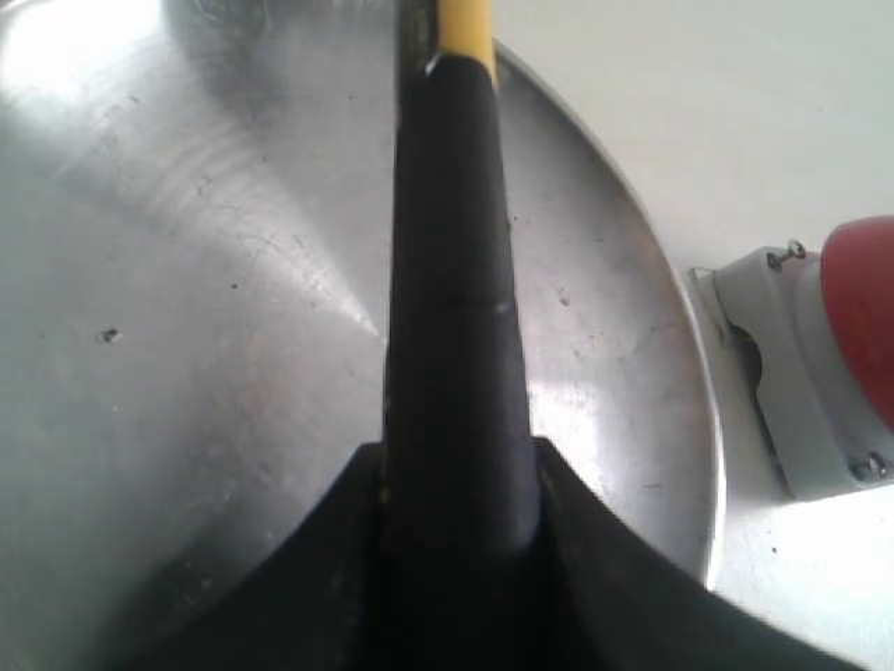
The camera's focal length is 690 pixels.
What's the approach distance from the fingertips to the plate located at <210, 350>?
2.9 centimetres.
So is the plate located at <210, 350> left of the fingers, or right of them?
Left.
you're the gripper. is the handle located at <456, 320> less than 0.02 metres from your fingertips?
No.
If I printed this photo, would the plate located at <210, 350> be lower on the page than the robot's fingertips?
No.
